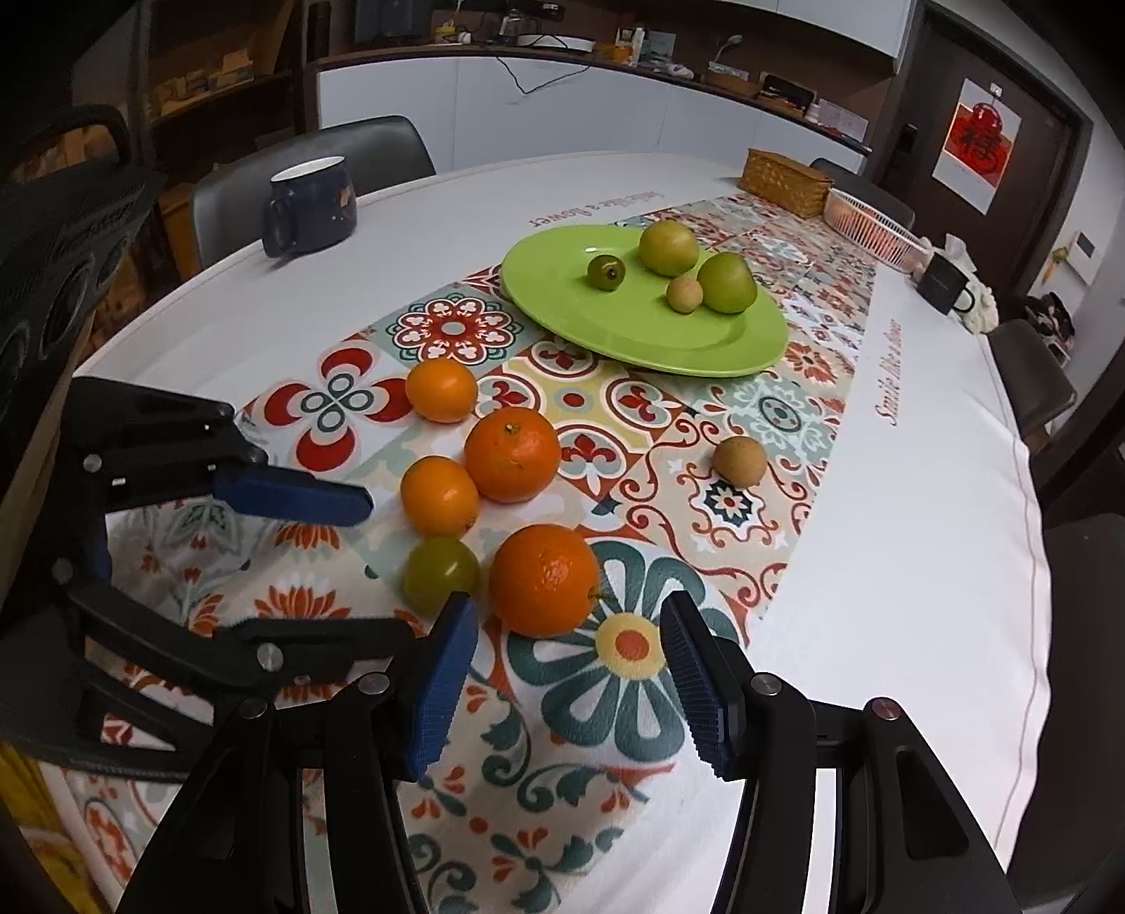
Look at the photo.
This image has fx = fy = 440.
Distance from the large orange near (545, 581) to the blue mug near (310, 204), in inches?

15.6 inches

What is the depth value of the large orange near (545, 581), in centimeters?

13.8 centimeters

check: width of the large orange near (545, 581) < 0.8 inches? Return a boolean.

false

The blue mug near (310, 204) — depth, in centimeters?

28.4 centimeters

